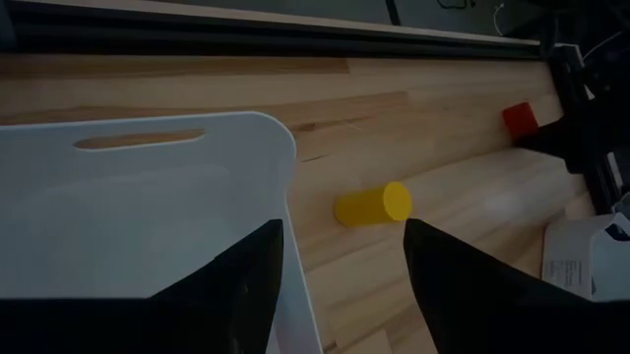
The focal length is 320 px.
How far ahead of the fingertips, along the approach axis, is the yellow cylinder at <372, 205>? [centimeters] about 12.1 centimeters
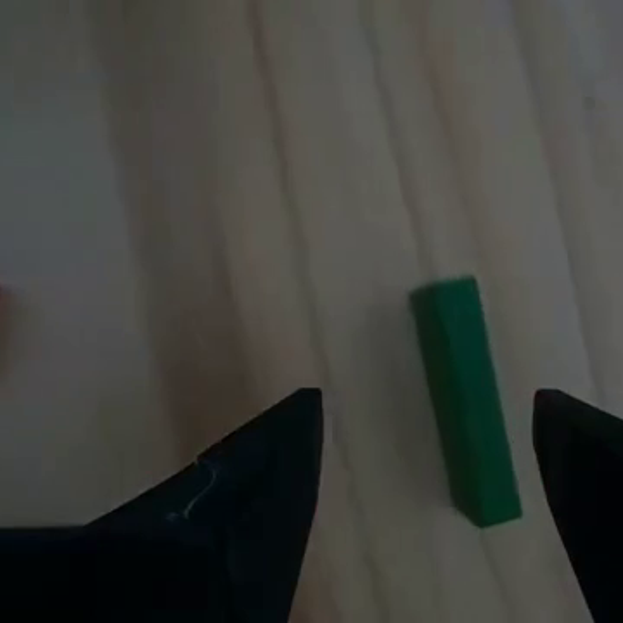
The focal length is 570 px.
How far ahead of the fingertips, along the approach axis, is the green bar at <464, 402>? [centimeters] about 4.8 centimeters
